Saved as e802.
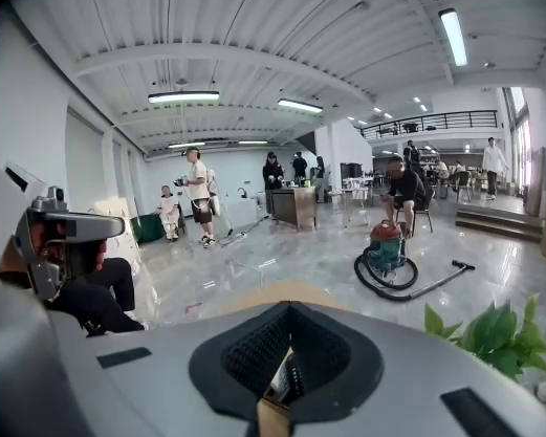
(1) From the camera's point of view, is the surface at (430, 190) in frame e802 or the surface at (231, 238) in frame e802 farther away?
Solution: the surface at (231, 238) in frame e802
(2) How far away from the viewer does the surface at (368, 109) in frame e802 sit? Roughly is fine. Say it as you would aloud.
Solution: three hundred thirteen centimetres
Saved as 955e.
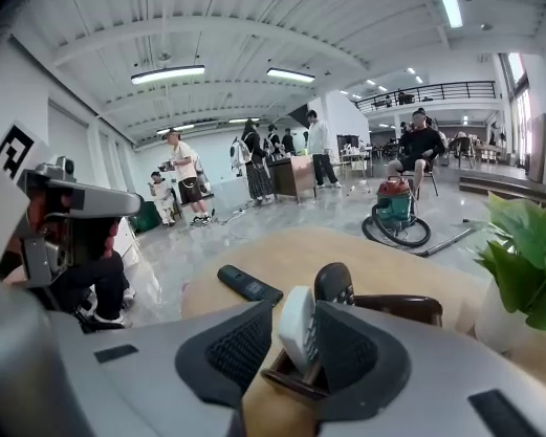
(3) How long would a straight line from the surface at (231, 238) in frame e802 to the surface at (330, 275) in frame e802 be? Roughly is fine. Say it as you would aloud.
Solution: two hundred four centimetres
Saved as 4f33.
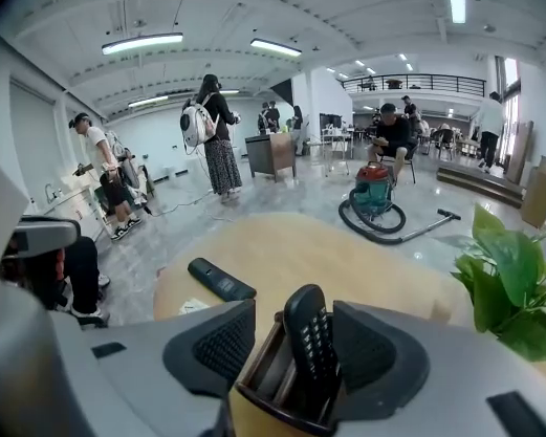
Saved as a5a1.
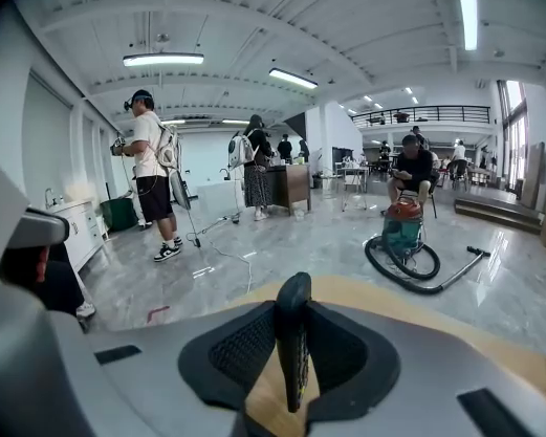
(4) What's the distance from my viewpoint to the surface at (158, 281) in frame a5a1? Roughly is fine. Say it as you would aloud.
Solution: one hundred twelve centimetres
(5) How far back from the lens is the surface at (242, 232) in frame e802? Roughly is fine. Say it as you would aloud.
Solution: three hundred nineteen centimetres
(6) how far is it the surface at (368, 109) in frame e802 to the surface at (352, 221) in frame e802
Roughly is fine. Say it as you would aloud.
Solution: two hundred ninety-seven centimetres
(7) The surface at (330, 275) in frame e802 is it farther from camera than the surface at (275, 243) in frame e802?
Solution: no
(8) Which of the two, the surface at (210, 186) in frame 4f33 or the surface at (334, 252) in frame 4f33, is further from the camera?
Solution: the surface at (210, 186) in frame 4f33
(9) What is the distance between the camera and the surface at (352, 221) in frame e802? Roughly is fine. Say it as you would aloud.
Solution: two hundred eighty-seven centimetres
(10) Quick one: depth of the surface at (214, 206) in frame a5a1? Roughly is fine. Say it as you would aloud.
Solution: three hundred eighteen centimetres
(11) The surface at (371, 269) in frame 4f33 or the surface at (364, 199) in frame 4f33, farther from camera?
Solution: the surface at (364, 199) in frame 4f33
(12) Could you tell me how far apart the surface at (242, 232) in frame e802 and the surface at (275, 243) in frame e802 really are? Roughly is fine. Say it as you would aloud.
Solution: one hundred three centimetres
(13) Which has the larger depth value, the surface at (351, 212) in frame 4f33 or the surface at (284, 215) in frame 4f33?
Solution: the surface at (351, 212) in frame 4f33
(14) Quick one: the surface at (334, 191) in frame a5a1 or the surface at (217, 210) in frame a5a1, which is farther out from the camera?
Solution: the surface at (334, 191) in frame a5a1
